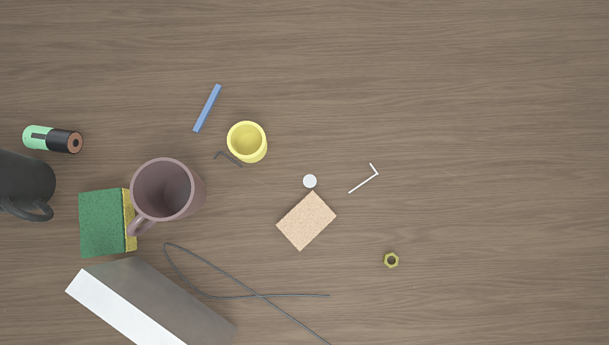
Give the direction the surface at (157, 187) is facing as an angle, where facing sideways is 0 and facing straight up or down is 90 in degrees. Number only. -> 7
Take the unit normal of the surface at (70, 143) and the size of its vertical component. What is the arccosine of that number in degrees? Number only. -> 84
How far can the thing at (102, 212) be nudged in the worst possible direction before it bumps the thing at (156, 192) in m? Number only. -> 0.014
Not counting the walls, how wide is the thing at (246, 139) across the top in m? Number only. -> 0.043
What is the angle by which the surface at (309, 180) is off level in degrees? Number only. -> 0
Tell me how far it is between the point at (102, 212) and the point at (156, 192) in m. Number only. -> 0.071
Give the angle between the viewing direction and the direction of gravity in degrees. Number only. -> 8
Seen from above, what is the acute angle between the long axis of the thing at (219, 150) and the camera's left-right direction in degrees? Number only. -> 34
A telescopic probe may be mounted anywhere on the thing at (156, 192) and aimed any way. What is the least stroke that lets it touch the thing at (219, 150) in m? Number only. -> 0.033
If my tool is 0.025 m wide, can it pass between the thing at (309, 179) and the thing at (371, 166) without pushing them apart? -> yes
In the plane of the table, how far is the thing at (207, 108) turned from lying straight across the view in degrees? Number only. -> 66
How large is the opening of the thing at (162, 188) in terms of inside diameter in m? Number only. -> 0.069
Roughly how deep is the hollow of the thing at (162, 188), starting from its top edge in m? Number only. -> 0.076
